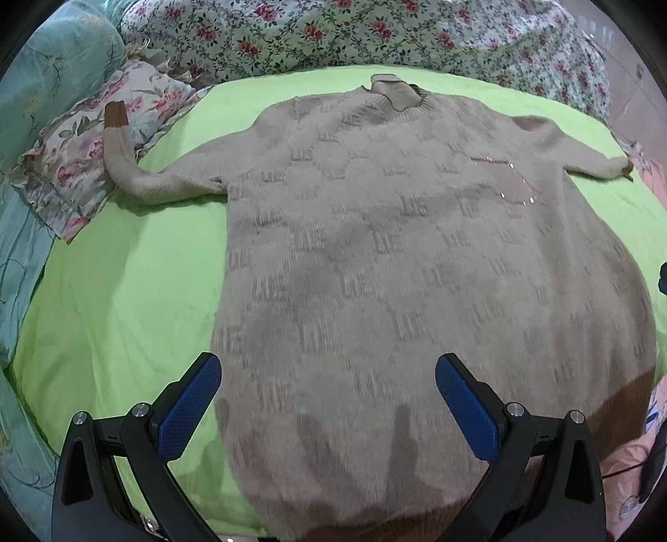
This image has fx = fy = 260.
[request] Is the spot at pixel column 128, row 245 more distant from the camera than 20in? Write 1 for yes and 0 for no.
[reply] 0
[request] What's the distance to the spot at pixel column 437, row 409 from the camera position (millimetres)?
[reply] 138mm
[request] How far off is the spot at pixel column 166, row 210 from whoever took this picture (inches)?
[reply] 10.6in
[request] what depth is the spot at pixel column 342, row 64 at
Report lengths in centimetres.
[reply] 41.9cm
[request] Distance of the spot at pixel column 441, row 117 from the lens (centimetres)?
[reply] 30.2cm
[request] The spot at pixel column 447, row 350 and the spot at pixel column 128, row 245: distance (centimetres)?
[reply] 35.7cm
